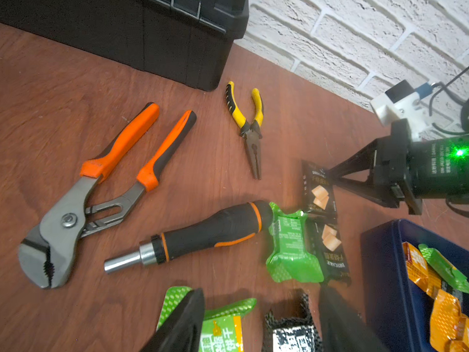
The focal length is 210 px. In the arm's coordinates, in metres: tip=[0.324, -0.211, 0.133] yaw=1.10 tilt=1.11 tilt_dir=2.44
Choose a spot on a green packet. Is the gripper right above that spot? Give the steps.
Green packet: pixel (222, 332)
Spot straight below the gripper: (207, 310)
Gap right in the image ~ 0.010 m
Gap up in the image ~ -0.015 m
Image right, in the arm's axes = (cos(yaw), sin(yaw)) = (cos(1.10), sin(1.10)) = (0.454, 0.891)
Image up, in the arm's axes = (-sin(yaw), cos(yaw)) = (-0.891, 0.454)
Move = gap right * image right + gap up * image up = 0.010 * (0.454, 0.891) + (-0.015) * (-0.891, 0.454) = (0.018, 0.002) m
New position = tip + move = (0.324, -0.211) + (0.018, 0.002) = (0.342, -0.209) m
Length of the move = sqrt(0.018**2 + 0.002**2) = 0.018 m
Lined up (within 0.02 m)? 0.018 < 0.02, so yes
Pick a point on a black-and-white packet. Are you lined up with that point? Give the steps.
Black-and-white packet: pixel (293, 336)
Spot straight below the gripper: (207, 310)
Gap right in the image ~ 0.073 m
Gap up in the image ~ -0.018 m
Image right, in the arm's axes = (cos(yaw), sin(yaw)) = (cos(1.10), sin(1.10)) = (0.454, 0.891)
Image up, in the arm's axes = (-sin(yaw), cos(yaw)) = (-0.891, 0.454)
Move = gap right * image right + gap up * image up = 0.073 * (0.454, 0.891) + (-0.018) * (-0.891, 0.454) = (0.049, 0.057) m
New position = tip + move = (0.324, -0.211) + (0.049, 0.057) = (0.373, -0.154) m
Length of the move = sqrt(0.049**2 + 0.057**2) = 0.075 m
Lined up (within 0.02 m)? 0.075 >= 0.02, so no
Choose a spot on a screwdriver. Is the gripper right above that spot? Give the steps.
Screwdriver: pixel (208, 234)
Spot straight below the gripper: (207, 310)
Gap right in the image ~ -0.013 m
Gap up in the image ~ 0.055 m
Image right, in the arm's axes = (cos(yaw), sin(yaw)) = (cos(1.10), sin(1.10)) = (0.454, 0.891)
Image up, in the arm's axes = (-sin(yaw), cos(yaw)) = (-0.891, 0.454)
Move = gap right * image right + gap up * image up = -0.013 * (0.454, 0.891) + 0.055 * (-0.891, 0.454) = (-0.055, 0.013) m
New position = tip + move = (0.324, -0.211) + (-0.055, 0.013) = (0.269, -0.198) m
Length of the move = sqrt((-0.055)**2 + 0.013**2) = 0.057 m
Lined up (within 0.02 m)? 0.057 >= 0.02, so no
